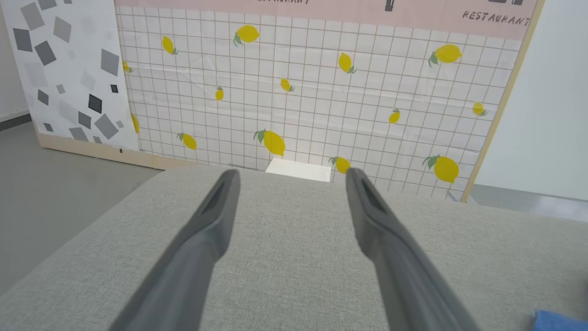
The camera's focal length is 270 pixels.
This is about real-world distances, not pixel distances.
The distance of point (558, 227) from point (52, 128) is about 65.3 inches.
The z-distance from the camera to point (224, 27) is 31.9 inches.
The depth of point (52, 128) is 43.8 inches.
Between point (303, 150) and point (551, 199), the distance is 40.2 inches.
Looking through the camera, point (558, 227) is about 15.7 inches away.
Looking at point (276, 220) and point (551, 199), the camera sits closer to point (276, 220).
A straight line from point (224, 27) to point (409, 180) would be 31.3 inches long.
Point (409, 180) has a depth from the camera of 37.4 inches.
